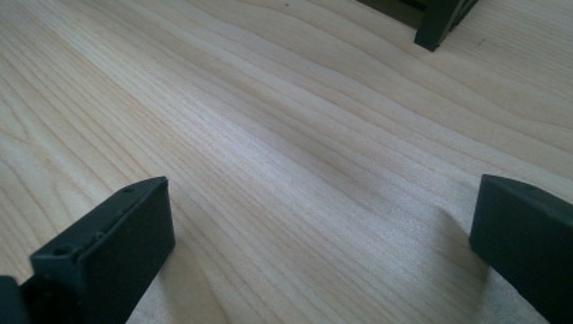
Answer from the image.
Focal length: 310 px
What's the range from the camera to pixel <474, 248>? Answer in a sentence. Pixel <474, 248> appears at a camera distance of 9.1 cm.
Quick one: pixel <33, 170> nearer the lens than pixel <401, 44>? Yep
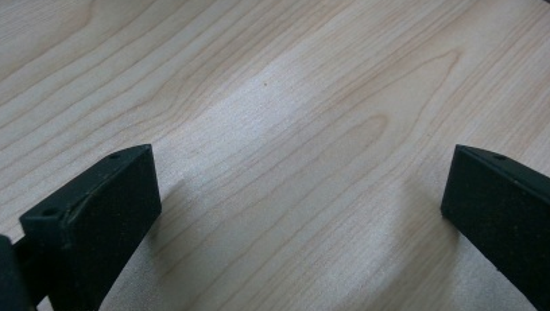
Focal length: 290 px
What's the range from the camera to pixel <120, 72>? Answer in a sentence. Pixel <120, 72> appears at a camera distance of 11.8 cm.
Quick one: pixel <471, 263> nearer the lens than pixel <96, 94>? Yep
